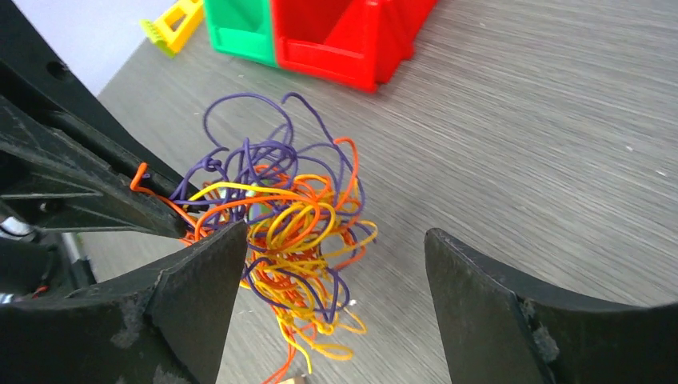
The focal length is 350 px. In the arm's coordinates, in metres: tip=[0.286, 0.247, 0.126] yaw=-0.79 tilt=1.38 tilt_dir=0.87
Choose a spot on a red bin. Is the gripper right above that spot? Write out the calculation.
Red bin: pixel (342, 39)
Where the gripper would land: (404, 285)
Gap right in the image ≈ -0.039 m
Gap up in the image ≈ 0.254 m
Image right, in the arm's axes = (cos(yaw), sin(yaw)) = (cos(-0.79), sin(-0.79)) = (0.704, -0.710)
Image up, in the arm's axes = (-sin(yaw), cos(yaw)) = (0.710, 0.704)
Move = gap right × image right + gap up × image up = -0.039 × (0.704, -0.710) + 0.254 × (0.710, 0.704) = (0.153, 0.207) m
New position = tip + move = (0.286, 0.247) + (0.153, 0.207) = (0.439, 0.454) m
Distance to move = √(0.153² + 0.207²) = 0.257 m
Lined up (within 0.02 m)? 0.257 ≥ 0.02, so no
